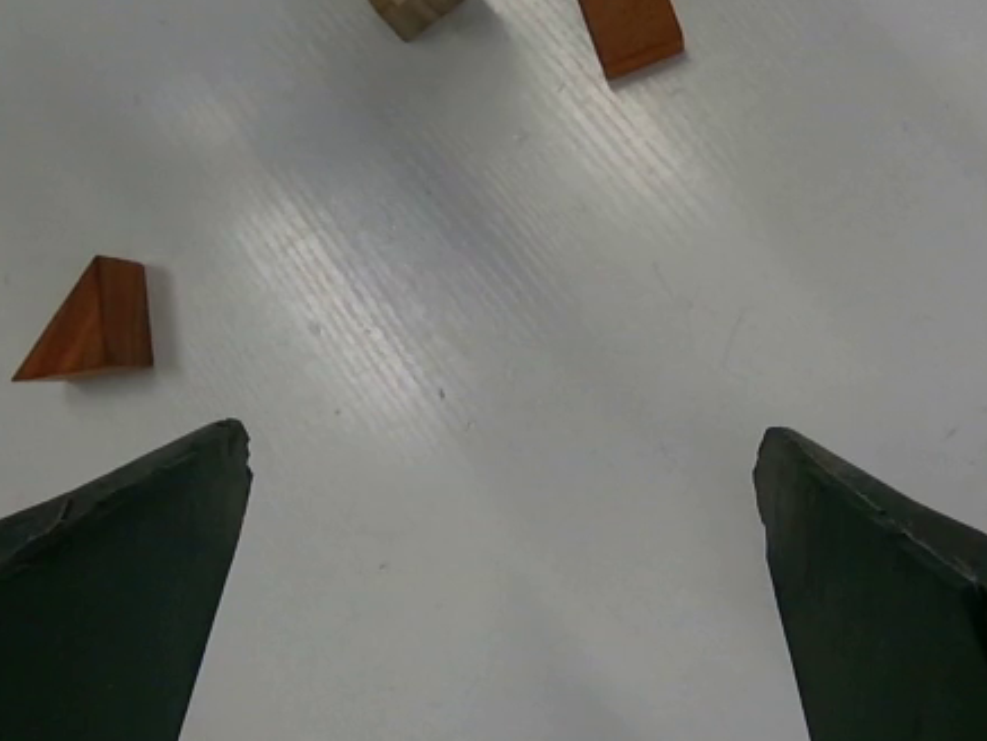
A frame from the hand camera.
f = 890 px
Q: how much distance between gripper fingers and the small reddish-brown block @ (631, 16)
Report lengths in m.
A: Roughly 0.207 metres
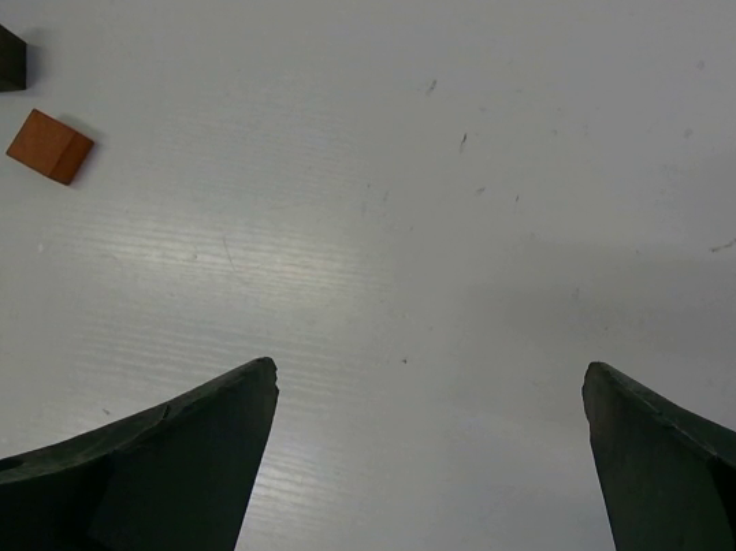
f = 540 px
Q: how much distance between gripper fingers and the reddish-brown cube
Report lengths in m.
A: Roughly 0.274 metres
